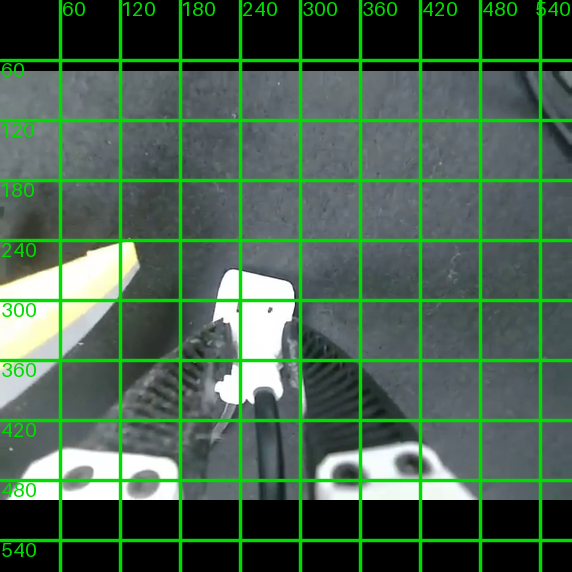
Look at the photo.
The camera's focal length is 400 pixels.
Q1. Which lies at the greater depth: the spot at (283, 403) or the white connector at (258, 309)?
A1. spot at (283, 403)

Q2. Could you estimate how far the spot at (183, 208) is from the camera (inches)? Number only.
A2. 6.4

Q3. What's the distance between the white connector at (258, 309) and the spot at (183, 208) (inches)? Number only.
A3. 2.0

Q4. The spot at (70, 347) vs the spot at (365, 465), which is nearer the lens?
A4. spot at (365, 465)

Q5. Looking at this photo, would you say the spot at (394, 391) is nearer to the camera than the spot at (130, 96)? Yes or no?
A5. no

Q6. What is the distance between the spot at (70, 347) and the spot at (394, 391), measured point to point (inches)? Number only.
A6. 5.3

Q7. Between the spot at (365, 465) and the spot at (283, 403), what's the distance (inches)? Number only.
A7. 4.6

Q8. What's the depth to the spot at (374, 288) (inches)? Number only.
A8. 6.7

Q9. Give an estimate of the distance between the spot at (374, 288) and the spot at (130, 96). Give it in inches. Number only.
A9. 4.8

